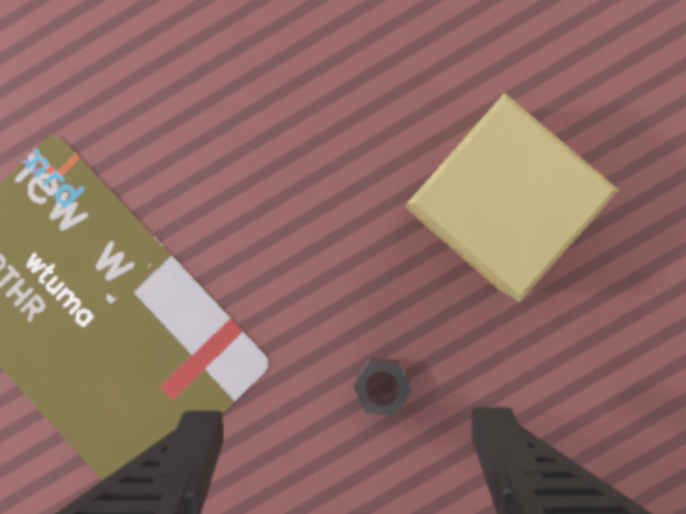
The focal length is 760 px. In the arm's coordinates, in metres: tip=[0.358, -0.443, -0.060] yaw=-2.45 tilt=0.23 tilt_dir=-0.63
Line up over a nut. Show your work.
Nut: at (373, 402)
Going straight down, the gripper lands at: (355, 387)
Error right in the picture ≈ 0.004 m
Error up in the picture ≈ -0.002 m
Picture right, in the arm's axes = (cos(yaw), sin(yaw)) = (cos(-2.45), sin(-2.45)) = (-0.770, -0.638)
Picture up, in the arm's axes = (-sin(yaw), cos(yaw)) = (0.638, -0.770)
Move = error right × picture right + error up × picture up = 0.004 × (-0.770, -0.638) + (-0.002) × (0.638, -0.770) = (-0.004, -0.001) m
Goal = tip + move = (0.358, -0.443) + (-0.004, -0.001) = (0.354, -0.444) m
Distance to move = √((-0.004)² + (-0.001)²) = 0.004 m
Lined up already (within 0.02 m)? 0.004 < 0.02, so yes
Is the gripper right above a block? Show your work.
Block: at (511, 198)
Going straight down, the gripper lands at: (355, 387)
Error right in the picture ≈ 0.036 m
Error up in the picture ≈ 0.048 m
Picture right, in the arm's axes = (cos(yaw), sin(yaw)) = (cos(-2.45), sin(-2.45)) = (-0.770, -0.638)
Picture up, in the arm's axes = (-sin(yaw), cos(yaw)) = (0.638, -0.770)
Move = error right × picture right + error up × picture up = 0.036 × (-0.770, -0.638) + 0.048 × (0.638, -0.770) = (0.003, -0.060) m
Goal = tip + move = (0.358, -0.443) + (0.003, -0.060) = (0.361, -0.503) m
Distance to move = √(0.003² + (-0.060)²) = 0.060 m
Lined up (within 0.02 m)? 0.060 ≥ 0.02, so no
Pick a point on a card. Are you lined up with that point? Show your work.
Card: at (88, 310)
Going straight down, the gripper lands at: (355, 387)
Error right in the picture ≈ -0.071 m
Error up in the picture ≈ 0.021 m
Picture right, in the arm's axes = (cos(yaw), sin(yaw)) = (cos(-2.45), sin(-2.45)) = (-0.770, -0.638)
Picture up, in the arm's axes = (-sin(yaw), cos(yaw)) = (0.638, -0.770)
Move = error right × picture right + error up × picture up = -0.071 × (-0.770, -0.638) + 0.021 × (0.638, -0.770) = (0.068, 0.029) m
Goal = tip + move = (0.358, -0.443) + (0.068, 0.029) = (0.426, -0.414) m
Distance to move = √(0.068² + 0.029²) = 0.074 m
Lined up (within 0.02 m)? 0.074 ≥ 0.02, so no
